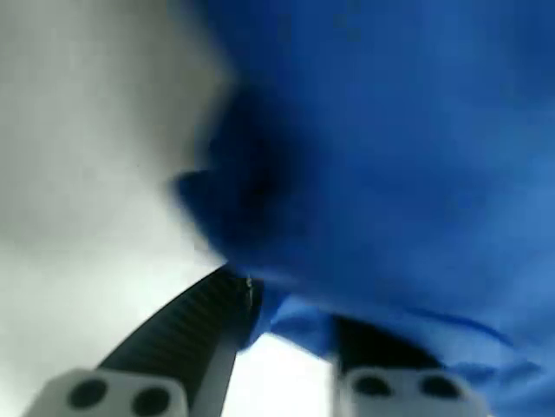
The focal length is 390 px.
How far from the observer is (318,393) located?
15.1cm

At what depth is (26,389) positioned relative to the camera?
0.543ft

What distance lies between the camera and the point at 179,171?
0.10 meters

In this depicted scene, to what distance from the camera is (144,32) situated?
0.279 ft

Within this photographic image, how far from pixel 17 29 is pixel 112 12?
2.4 cm

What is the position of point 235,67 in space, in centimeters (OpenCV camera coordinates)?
(-1.1, -3.1, 8.7)

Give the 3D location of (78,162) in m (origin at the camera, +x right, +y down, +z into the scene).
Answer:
(-0.055, -0.012, 0.105)

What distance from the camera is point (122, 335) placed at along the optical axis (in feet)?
0.47

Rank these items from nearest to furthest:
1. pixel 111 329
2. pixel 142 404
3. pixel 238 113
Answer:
pixel 142 404, pixel 238 113, pixel 111 329

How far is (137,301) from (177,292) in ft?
0.05

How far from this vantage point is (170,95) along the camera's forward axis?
0.09 meters

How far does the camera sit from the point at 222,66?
8.8 centimetres

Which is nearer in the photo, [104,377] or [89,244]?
[104,377]

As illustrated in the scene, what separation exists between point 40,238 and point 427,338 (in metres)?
0.12

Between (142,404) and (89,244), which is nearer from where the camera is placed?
(142,404)

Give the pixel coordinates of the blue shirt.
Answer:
(390, 130)

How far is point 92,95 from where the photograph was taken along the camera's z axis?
0.308 feet

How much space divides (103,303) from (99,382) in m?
0.07
